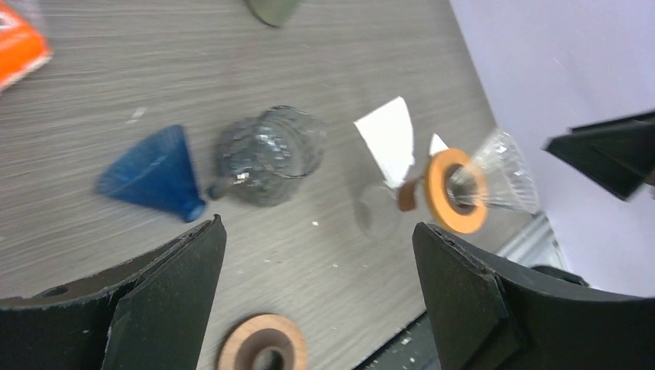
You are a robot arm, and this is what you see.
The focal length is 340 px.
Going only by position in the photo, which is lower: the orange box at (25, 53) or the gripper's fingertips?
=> The gripper's fingertips
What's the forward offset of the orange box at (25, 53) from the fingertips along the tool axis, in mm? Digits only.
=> 191
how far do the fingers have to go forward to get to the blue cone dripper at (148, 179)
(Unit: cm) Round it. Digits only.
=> 11
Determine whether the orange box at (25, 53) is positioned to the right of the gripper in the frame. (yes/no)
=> No
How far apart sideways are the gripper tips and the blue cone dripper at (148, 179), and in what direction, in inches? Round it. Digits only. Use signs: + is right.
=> -6
